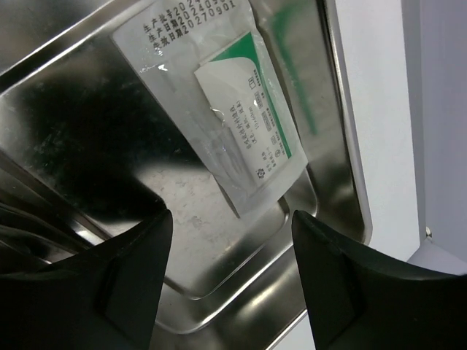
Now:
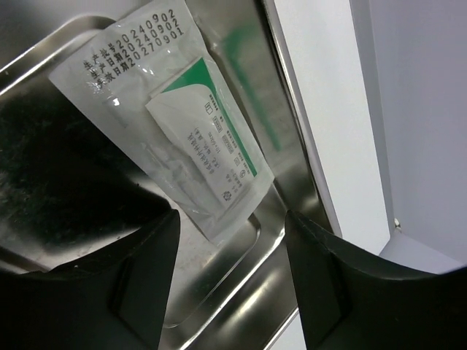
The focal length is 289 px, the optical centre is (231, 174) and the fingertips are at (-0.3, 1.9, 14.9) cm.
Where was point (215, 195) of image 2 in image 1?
[249, 171]
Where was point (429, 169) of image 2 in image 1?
out of view
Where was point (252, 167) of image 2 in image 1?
[287, 148]
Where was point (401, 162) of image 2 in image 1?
[439, 165]
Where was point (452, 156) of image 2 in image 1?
out of view
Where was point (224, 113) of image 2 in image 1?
[265, 90]
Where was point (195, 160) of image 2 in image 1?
[234, 133]
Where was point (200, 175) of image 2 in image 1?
[237, 148]
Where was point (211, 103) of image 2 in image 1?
[254, 78]
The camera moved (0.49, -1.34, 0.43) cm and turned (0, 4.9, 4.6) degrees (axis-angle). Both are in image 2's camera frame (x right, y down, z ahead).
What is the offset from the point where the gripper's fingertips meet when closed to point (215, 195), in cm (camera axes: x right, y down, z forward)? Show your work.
In image 1: (249, 171)
Lens distortion: small
Corrected for the turn = (249, 171) rotated by (0, -4.9, -4.6) degrees = (224, 171)
Shift in y = 171 - 195 = -24 px
Pixels from centre = 171 - 174 = -3 px
Depth = (focal length * move down - pixels from centre * move ahead) / shift = (289 * (-1.34) - (-3) * 0.43) / (-24) = (-387.26 - (-1.29)) / (-24) = -385.97 / (-24) = 16.1 cm
Right of the camera = (x - centre x) * depth / focal length = (215 - 231) * 16.1 / 289 = -0.9 cm
Down from the camera = (y - centre y) * depth / focal length = (195 - 174) * 16.1 / 289 = 1.2 cm
Offset = (right, down, depth) - fingertips = (-0.9, 1.2, 16.1) - (-0.3, 1.9, 14.9) = (-0.6, -0.7, 1.2) cm
Between the fingers? maybe
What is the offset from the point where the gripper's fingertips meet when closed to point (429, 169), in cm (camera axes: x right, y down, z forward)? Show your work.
In image 1: out of view, so can't triangulate
Depth by eye: about 30.0 cm
Right of the camera: about 20.8 cm
Down from the camera: about -0.5 cm
Offset = (right, down, depth) - fingertips = (20.8, -0.5, 30.0) - (-0.3, 1.9, 14.9) = (21.1, -2.4, 15.1) cm
Between the fingers? no
